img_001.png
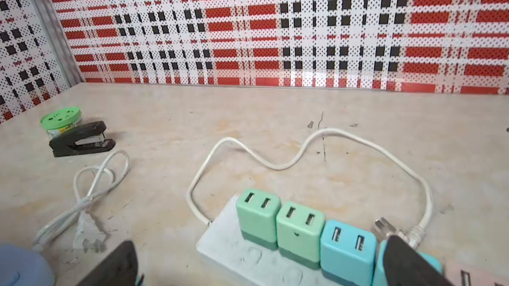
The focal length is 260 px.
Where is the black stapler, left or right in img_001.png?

left

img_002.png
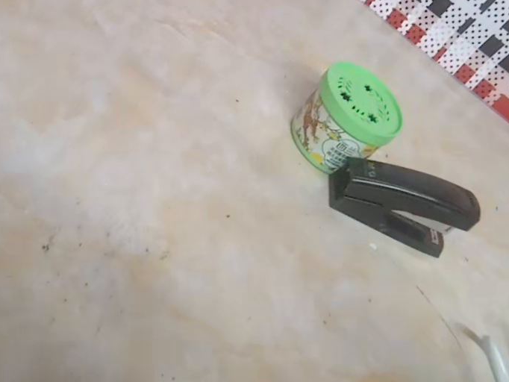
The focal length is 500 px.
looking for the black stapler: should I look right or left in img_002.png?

right

